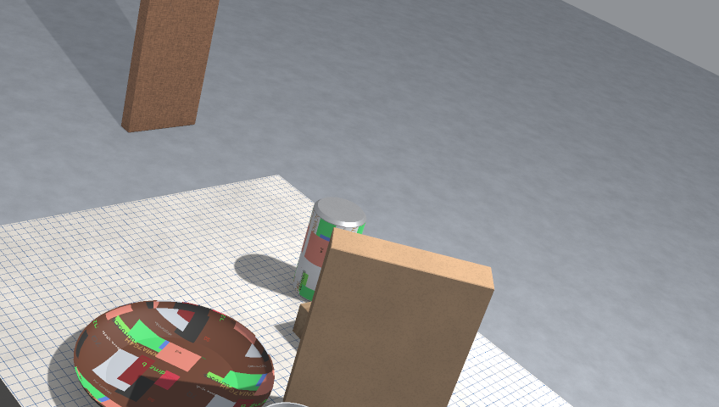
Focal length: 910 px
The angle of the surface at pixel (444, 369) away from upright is 0°.
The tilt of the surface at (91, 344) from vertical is 53°.
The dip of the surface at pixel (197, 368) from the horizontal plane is 0°.
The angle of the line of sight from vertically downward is 63°.
